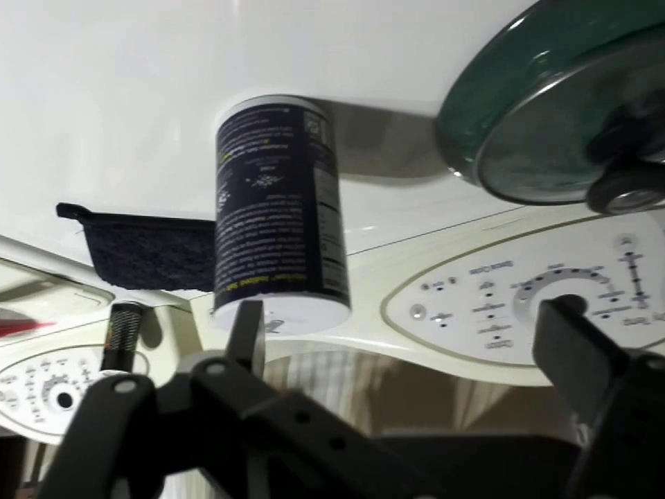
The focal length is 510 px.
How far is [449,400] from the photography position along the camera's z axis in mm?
783

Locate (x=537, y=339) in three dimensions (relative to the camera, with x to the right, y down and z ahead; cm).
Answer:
(6.5, 2.8, 16.5)

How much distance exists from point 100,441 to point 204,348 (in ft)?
2.102

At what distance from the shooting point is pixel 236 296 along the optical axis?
28.0cm

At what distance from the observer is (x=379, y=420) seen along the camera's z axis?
803 mm

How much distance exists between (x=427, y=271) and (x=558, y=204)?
0.474ft

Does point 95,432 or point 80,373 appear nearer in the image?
point 95,432

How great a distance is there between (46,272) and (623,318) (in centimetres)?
59.6

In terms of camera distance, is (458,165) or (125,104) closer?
(125,104)

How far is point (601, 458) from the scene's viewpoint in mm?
78

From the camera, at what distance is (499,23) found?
0.955 feet

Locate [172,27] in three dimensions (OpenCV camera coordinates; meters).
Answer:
(-0.086, -0.119, 0.269)

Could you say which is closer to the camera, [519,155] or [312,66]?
[312,66]

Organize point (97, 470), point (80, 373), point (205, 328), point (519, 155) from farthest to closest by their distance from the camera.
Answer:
point (80, 373), point (205, 328), point (519, 155), point (97, 470)

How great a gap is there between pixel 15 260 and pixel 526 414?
680 mm

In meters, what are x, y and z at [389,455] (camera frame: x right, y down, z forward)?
(0.009, 0.031, 0.077)

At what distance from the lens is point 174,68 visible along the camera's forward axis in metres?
0.295

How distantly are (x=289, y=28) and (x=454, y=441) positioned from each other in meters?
0.246

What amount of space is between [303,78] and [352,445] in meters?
0.272

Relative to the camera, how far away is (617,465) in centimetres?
7.6

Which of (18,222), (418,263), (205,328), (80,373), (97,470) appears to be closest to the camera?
(97,470)

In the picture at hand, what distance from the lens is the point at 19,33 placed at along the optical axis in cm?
25.9

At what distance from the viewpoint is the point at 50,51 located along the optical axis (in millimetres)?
273
